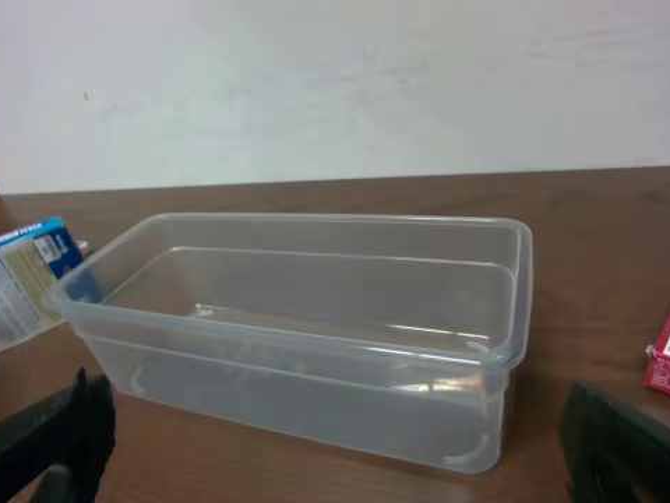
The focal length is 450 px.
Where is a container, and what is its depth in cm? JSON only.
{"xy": [355, 291], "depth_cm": 36.2}
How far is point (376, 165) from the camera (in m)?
0.64
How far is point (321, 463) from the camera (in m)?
0.28
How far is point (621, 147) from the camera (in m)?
0.53
